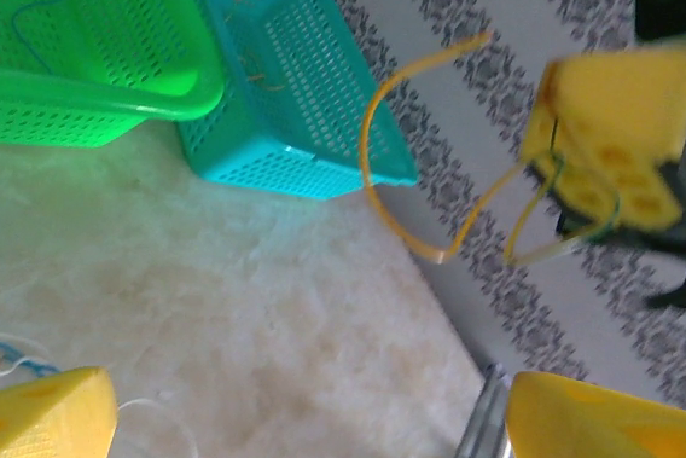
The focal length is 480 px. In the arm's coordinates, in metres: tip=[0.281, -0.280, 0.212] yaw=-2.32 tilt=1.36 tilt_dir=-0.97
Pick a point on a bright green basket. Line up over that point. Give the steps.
Bright green basket: at (115, 50)
Spot straight below the gripper: below the picture
Gap right in the picture: about -0.057 m
Gap up in the picture: about 0.302 m
Picture right, in the arm's axes = (cos(yaw), sin(yaw)) = (cos(-2.32), sin(-2.32)) = (-0.681, -0.732)
Picture up, in the arm's axes = (-sin(yaw), cos(yaw)) = (0.732, -0.681)
Move = gap right * picture right + gap up * picture up = -0.057 * (-0.681, -0.732) + 0.302 * (0.732, -0.681) = (0.260, -0.164) m
Goal = tip + move = (0.281, -0.280) + (0.260, -0.164) = (0.541, -0.444) m
Length of the move = sqrt(0.260^2 + (-0.164)^2) = 0.307 m
Already lined up (within 0.02 m)? 0.307 >= 0.02, so no
